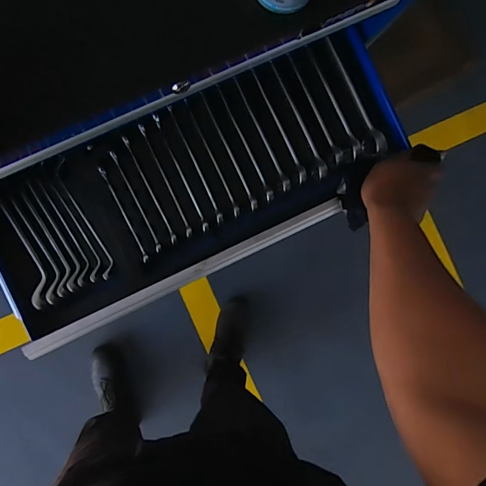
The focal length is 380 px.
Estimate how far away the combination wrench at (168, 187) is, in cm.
52.4
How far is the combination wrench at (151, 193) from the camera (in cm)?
52.1
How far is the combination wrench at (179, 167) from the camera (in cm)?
52.4
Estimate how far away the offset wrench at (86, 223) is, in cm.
51.5
